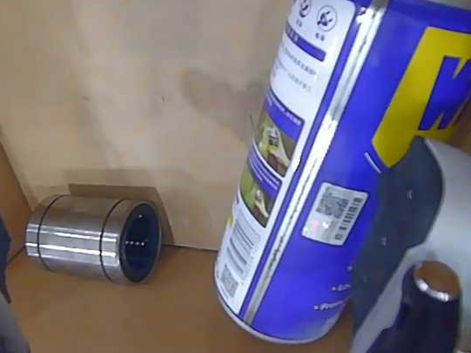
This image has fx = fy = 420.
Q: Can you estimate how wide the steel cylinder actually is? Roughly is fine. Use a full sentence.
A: A grasp on the steel cylinder requires a jaw opening of about 47 mm.
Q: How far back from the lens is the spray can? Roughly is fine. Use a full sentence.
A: The range from the camera to the spray can is 122 mm.
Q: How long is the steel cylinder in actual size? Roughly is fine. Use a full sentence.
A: The longest visible dimension of the steel cylinder is 86 mm.
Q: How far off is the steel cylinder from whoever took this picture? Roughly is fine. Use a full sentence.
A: In camera coordinates, the steel cylinder has a depth of 244 mm.
